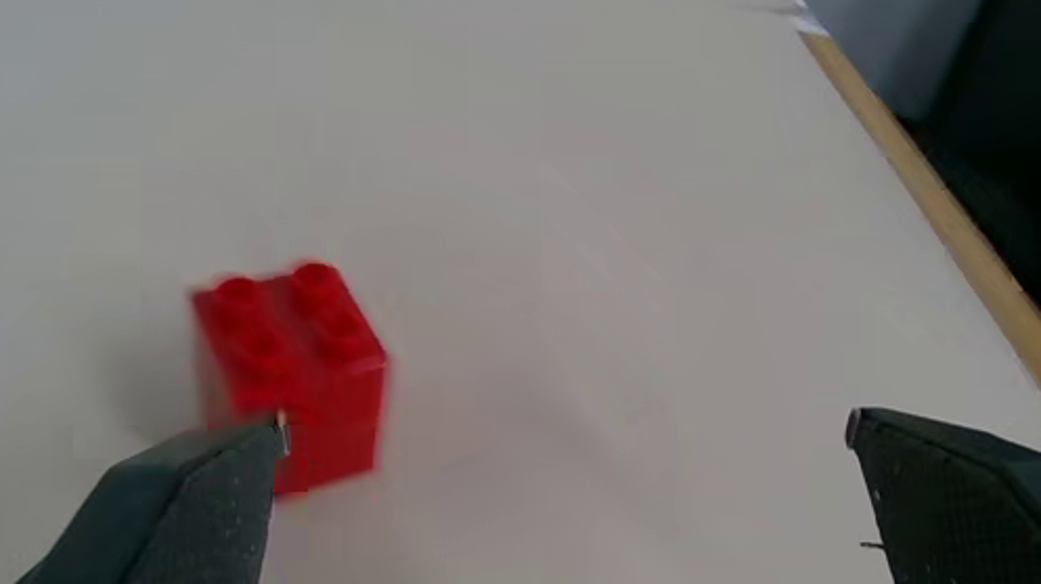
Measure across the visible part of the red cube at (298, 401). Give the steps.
Physical size ≈ 4.4 cm
Edge pixels: (275, 277), (314, 487)
Size in pixels = √((314 - 275)² + (487 - 277)²) = 214 px
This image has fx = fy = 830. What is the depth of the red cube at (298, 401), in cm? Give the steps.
Depth = focal length × physical size / size in pixels = 830 × 4.4 / 214 = 17.1 cm
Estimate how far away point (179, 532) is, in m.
0.071
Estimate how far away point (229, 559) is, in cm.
8.2
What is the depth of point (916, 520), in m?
0.087
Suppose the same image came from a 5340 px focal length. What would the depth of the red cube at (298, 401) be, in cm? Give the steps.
Depth = focal length × physical size / size in pixels = 5340 × 4.4 / 214 = 109.8 cm
